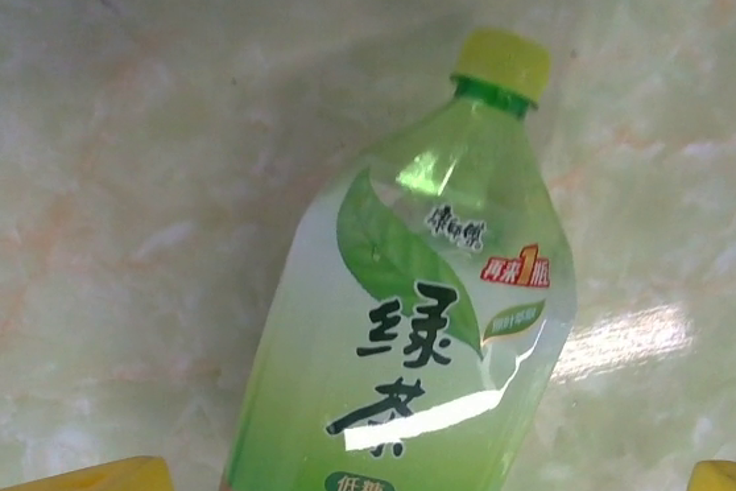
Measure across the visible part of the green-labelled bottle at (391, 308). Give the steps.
Real size ≈ 9.1 cm
Edges: (284, 273), (554, 363)
Apparent size = √((554 - 284)² + (363 - 273)²) = 285 px
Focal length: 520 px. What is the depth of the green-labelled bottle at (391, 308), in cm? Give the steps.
Distance = focal length · real size / apparent size = 520 · 9.1 / 285 = 16.6 cm
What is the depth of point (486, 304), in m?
0.154
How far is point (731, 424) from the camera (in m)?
0.272
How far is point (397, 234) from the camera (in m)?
0.146
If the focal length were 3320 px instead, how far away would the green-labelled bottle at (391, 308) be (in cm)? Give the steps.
Distance = focal length · real size / apparent size = 3320 · 9.1 / 285 = 106.0 cm
